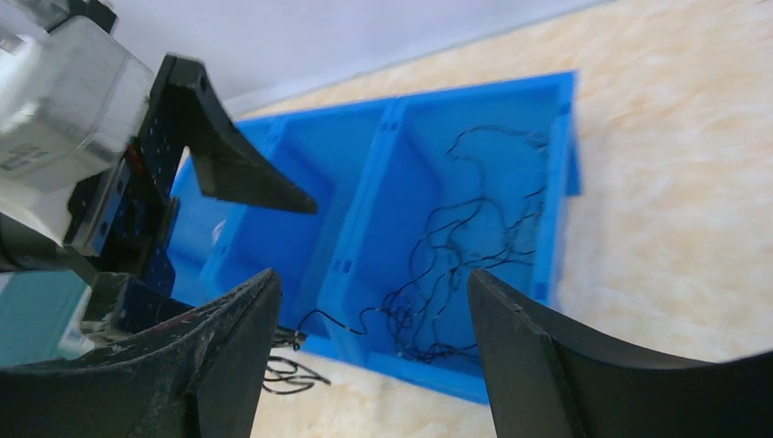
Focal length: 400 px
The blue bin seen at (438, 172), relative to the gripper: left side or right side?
right
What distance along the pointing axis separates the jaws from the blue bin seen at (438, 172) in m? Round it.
0.23 meters
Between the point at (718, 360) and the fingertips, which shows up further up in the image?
the fingertips
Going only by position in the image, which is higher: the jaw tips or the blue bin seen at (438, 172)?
the blue bin seen at (438, 172)
